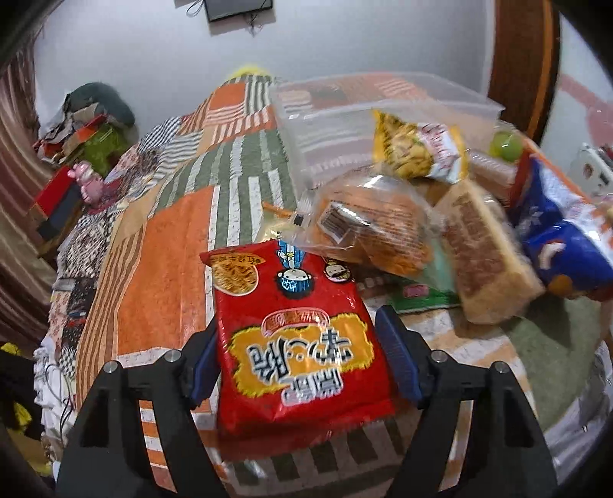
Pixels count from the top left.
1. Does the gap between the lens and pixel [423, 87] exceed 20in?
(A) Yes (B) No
(B) No
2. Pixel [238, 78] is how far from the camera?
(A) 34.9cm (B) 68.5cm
(B) 68.5cm
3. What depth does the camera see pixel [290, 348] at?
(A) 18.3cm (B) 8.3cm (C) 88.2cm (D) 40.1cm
(B) 8.3cm
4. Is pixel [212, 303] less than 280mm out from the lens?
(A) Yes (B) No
(A) Yes
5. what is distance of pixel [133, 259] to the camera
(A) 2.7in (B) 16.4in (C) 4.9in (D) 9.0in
(D) 9.0in
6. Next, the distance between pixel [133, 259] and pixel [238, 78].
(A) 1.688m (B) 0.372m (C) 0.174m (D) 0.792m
(D) 0.792m
